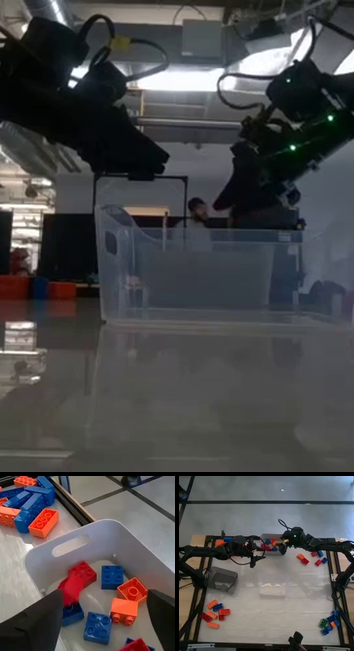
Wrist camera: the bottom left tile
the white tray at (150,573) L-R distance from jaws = 6.7 cm right
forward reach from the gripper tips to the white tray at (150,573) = 10.2 cm
